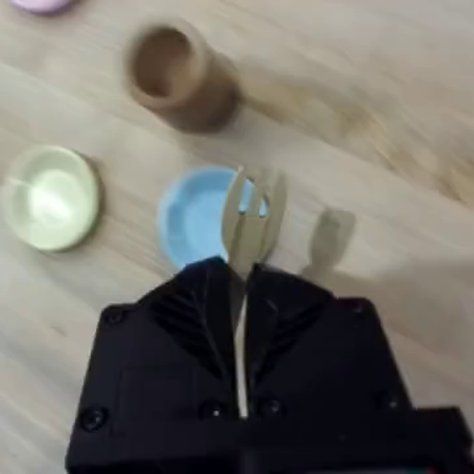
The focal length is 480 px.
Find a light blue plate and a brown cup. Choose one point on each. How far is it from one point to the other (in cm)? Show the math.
Light blue plate: at (194, 196), depth ≈ 33.9 cm
Brown cup: at (182, 83), depth ≈ 32.1 cm
Difference in the image plane ≈ 7.5 cm
Depth difference = 33.9 − 32.1 = 1.8 cm
Distance = √(difference in the image plane² + depth difference²) = √(7.5² + 1.8²) = 7.7 cm
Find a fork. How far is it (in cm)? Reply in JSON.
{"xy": [252, 224], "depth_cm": 19.7}
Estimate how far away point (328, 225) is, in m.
0.320
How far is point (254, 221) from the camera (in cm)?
19.7
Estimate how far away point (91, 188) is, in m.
0.354
